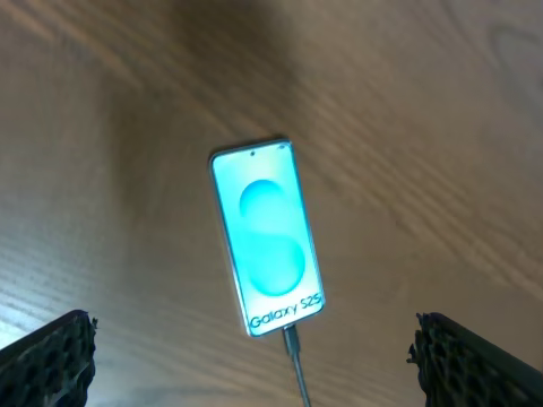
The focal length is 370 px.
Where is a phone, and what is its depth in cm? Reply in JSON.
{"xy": [267, 232], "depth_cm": 28.7}
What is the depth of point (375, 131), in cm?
33.8
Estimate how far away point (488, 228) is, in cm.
40.1
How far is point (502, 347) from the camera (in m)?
0.414
